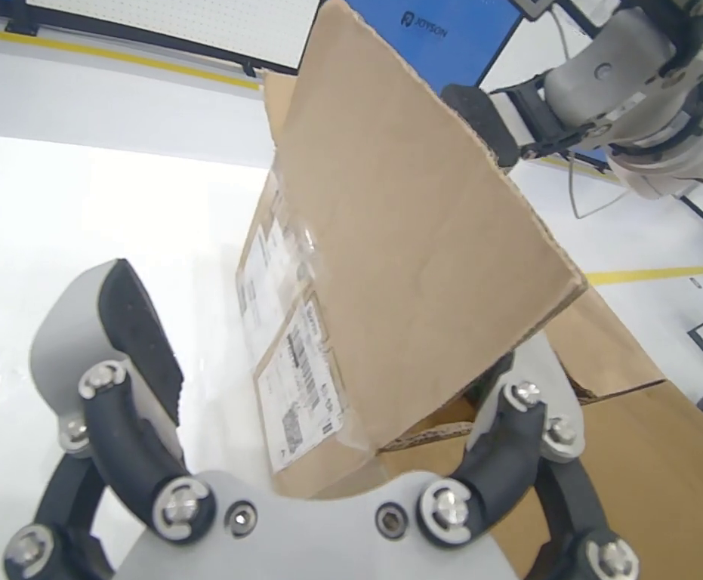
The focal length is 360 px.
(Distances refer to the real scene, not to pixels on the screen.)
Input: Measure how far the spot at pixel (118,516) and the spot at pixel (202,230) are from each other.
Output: 28.6 cm
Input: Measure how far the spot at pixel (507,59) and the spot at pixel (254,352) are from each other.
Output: 326.5 cm
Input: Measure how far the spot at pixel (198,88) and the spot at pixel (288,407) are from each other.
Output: 209.9 cm
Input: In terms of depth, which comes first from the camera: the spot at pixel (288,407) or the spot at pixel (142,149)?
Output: the spot at pixel (288,407)
